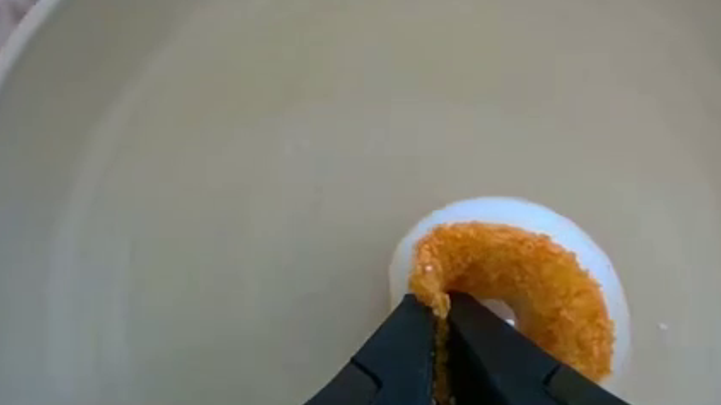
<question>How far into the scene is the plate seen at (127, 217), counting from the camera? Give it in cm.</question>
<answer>11 cm</answer>
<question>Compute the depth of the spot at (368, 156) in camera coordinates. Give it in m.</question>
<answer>0.12 m</answer>
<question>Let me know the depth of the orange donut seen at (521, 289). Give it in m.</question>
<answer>0.11 m</answer>
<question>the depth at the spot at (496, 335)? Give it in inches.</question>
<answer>3 in</answer>
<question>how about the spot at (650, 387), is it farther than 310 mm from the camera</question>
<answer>no</answer>
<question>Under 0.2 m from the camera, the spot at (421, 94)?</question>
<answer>yes</answer>
